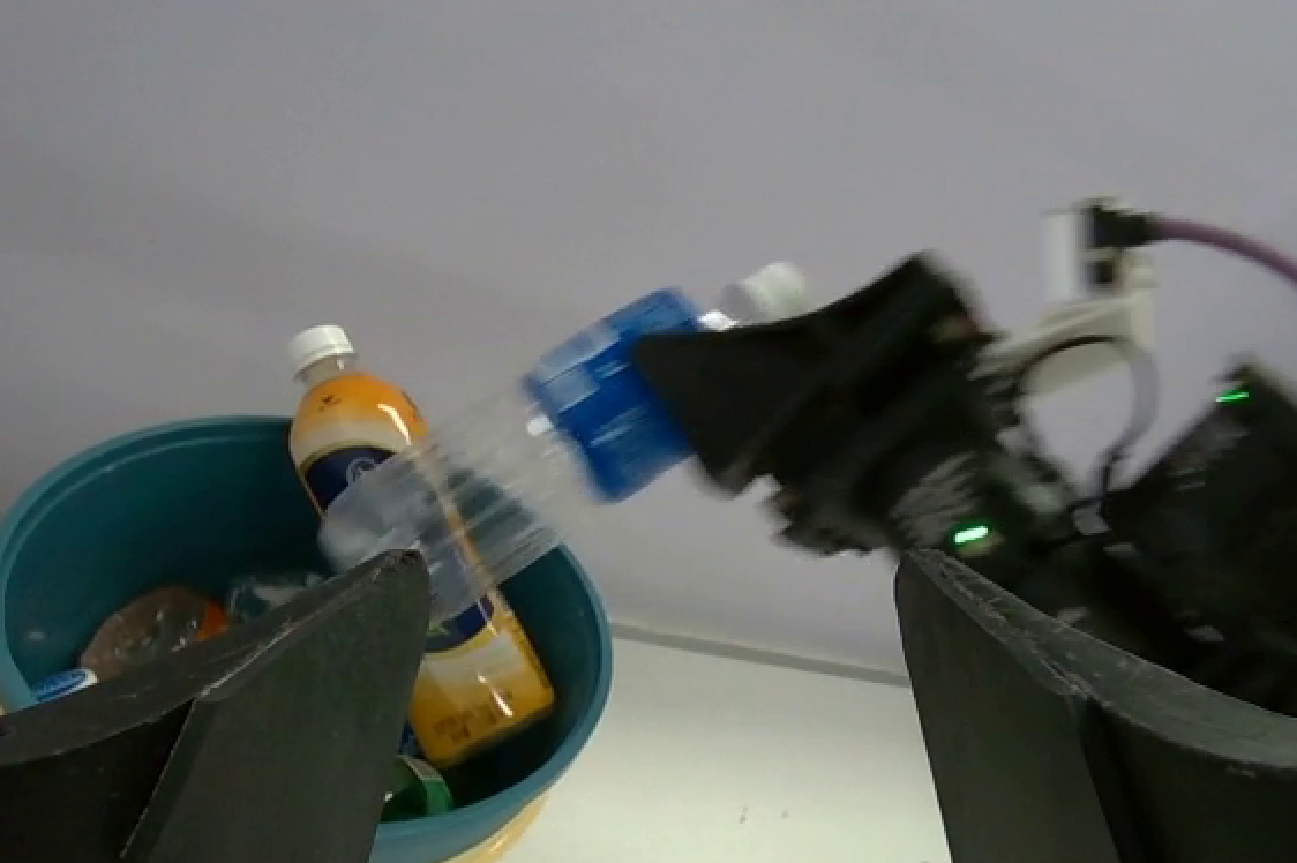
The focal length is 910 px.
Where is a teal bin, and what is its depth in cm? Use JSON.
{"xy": [192, 501], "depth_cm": 43.1}
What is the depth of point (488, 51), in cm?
60.2
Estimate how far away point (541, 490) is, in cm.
33.3
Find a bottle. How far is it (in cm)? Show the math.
Location: (578, 437)
Endpoints: (533, 367), (622, 500)
Size in pixels = √((622 − 533)² + (500 − 367)²) = 160 px
Real size ≈ 6.1 cm
Depth = focal length × real size / size in pixels = 910 × 6.1 / 160 = 34.7 cm
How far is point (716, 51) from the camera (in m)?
0.633
